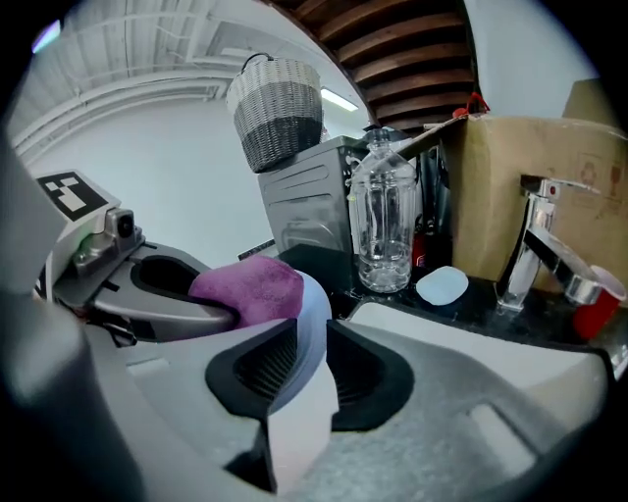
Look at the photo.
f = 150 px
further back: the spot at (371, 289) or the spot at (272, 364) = The spot at (371, 289)
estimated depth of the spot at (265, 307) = 104 millimeters
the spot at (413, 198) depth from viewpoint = 161 millimeters
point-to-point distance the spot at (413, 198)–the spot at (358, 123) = 4503 millimeters
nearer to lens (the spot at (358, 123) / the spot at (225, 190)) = The spot at (225, 190)
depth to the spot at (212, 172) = 1514 millimeters
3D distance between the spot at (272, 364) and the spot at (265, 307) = 42 millimeters
